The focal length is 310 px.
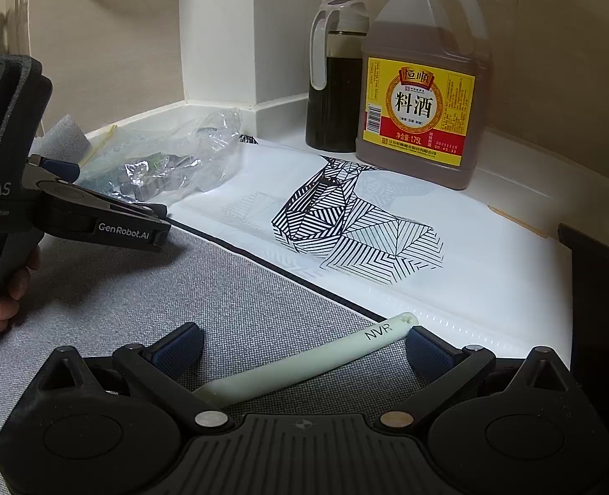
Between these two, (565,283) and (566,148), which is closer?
(565,283)

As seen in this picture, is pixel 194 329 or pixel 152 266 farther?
pixel 152 266

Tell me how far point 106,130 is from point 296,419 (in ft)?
1.370

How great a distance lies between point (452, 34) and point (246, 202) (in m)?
0.253

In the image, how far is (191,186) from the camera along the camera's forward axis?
0.282m

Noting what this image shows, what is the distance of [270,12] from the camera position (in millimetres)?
305

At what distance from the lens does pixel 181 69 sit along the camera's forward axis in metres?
0.392

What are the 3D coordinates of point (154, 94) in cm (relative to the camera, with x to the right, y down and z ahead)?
(-21.3, -21.8, 37.7)

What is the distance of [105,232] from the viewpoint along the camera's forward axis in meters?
0.145

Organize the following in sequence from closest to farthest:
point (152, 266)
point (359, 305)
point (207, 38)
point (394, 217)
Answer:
point (359, 305) < point (152, 266) < point (394, 217) < point (207, 38)

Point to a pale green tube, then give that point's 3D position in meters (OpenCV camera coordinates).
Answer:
[308,364], at (0.002, 0.050, 0.128)

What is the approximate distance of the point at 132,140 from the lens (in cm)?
33.1

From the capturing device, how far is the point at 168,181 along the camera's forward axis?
0.286 meters

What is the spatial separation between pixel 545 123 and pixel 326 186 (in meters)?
0.298

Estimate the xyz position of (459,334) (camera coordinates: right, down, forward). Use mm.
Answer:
(75, 42, 137)

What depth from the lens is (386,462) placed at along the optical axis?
43mm

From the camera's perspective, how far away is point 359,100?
0.346m

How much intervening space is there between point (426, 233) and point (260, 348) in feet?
0.431
